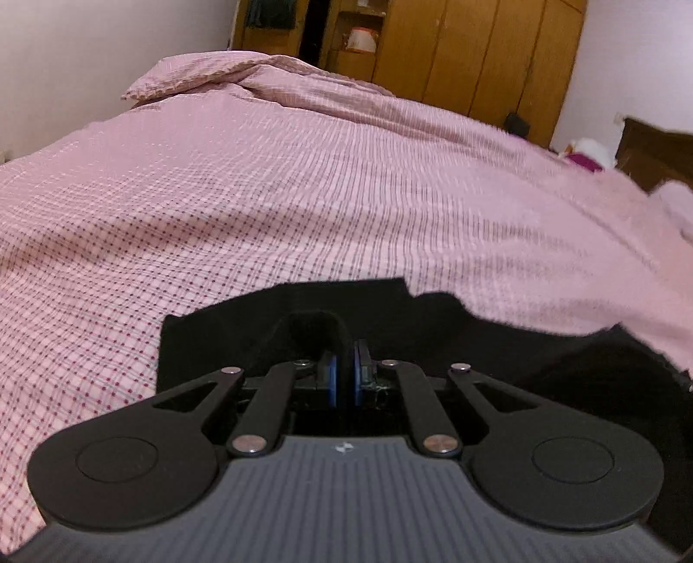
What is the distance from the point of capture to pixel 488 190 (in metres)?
0.461

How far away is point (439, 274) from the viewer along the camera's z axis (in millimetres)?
250

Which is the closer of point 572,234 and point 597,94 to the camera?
point 572,234

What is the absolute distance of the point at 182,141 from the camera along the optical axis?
0.386m

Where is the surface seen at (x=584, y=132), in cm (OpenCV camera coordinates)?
(181.2, -109.1, 183.0)

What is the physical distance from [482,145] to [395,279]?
68.4 centimetres

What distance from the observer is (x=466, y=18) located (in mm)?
1814

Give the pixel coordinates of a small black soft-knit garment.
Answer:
(498, 347)

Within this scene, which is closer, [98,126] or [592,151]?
[98,126]

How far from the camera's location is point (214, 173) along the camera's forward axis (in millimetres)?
310

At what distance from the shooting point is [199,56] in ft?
2.228

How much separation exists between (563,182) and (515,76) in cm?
202.4

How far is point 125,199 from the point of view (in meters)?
0.228

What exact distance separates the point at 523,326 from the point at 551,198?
49.1 cm

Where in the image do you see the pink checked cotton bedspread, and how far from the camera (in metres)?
(303, 195), 0.291 metres

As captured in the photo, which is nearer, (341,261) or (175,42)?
(341,261)

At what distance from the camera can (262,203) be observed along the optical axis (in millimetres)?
252

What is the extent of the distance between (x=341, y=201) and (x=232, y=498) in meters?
0.272

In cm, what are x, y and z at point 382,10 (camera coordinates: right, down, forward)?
(28.5, -226.2, 209.9)
